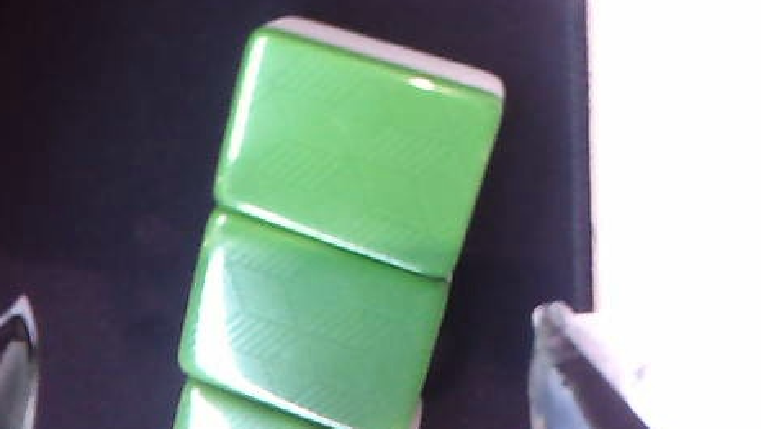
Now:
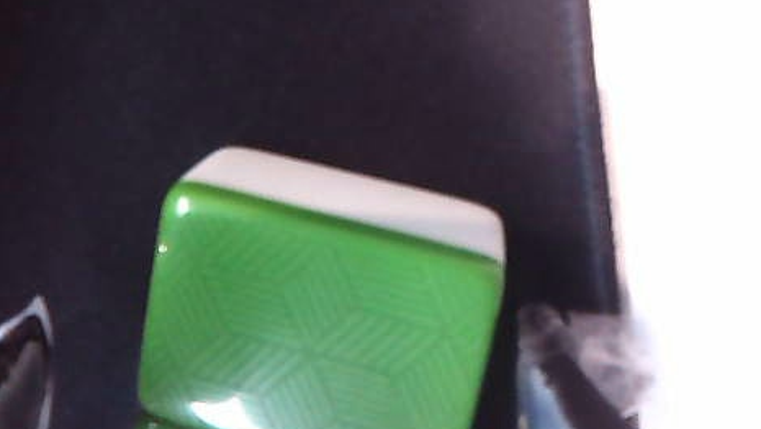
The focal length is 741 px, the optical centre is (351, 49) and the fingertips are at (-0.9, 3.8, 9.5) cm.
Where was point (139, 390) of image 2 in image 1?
[215, 186]
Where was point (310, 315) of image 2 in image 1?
[353, 130]
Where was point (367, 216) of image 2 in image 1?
[400, 62]
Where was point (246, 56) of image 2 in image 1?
out of view
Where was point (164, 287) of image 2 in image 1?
[244, 104]
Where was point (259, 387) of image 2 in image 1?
[309, 185]
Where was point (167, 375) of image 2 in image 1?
[239, 174]
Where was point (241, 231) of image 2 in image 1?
[305, 65]
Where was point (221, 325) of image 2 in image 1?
[284, 135]
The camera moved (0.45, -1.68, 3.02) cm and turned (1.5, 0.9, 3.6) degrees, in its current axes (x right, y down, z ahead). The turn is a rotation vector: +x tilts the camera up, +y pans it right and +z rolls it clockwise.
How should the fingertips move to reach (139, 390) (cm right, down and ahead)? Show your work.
Same point in image 1: (215, 186)
Lens distortion: small
Without the rotation = (215, 186) rotated by (-1.5, -0.9, -3.6) degrees = (212, 215)
Disparity in y = 215 - 390 = -175 px
Pixels from centre = 215 - 49 = 166 px
Depth = (focal length × move down - pixels from centre × move ahead) / disparity = (741 × (-1.68) - 166 × 3.02) / (-175) = (-1244.88 - 501.32) / (-175) = -1746.2 / (-175) = 10.0 cm
Right of the camera = (x - centre x) × depth / focal length = (139 - 351) × 10.0 / 741 = -2.9 cm
Down from the camera = (y - centre y) × depth / focal length = (390 - 49) × 10.0 / 741 = 4.6 cm
From the fingertips = (right, down, depth) - fingertips = (-2.9, 4.6, 10.0) - (-0.9, 3.8, 9.5) = (-2.0, 0.8, 0.5) cm
Would closing now pinch that exact spot? yes
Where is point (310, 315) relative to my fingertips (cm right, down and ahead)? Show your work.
Same point in image 1: (353, 130)
Lens distortion: small
Without the rotation = (353, 130) rotated by (-1.5, -0.9, -3.6) degrees = (347, 150)
Disparity in y = 150 - 315 = -165 px
Pixels from centre = 150 - 49 = 101 px
Depth = (focal length × move down - pixels from centre × move ahead) / disparity = (741 × (-1.68) - 101 × 3.02) / (-165) = (-1244.88 - 305.02) / (-165) = -1549.9 / (-165) = 9.4 cm
Right of the camera = (x - centre x) × depth / focal length = (310 - 351) × 9.4 / 741 = -0.5 cm
Down from the camera = (y - centre y) × depth / focal length = (315 - 49) × 9.4 / 741 = 3.4 cm
From the fingertips = (right, down, depth) - fingertips = (-0.5, 3.4, 9.4) - (-0.9, 3.8, 9.5) = (0.4, -0.4, -0.1) cm
Would closing now pinch that exact spot? yes
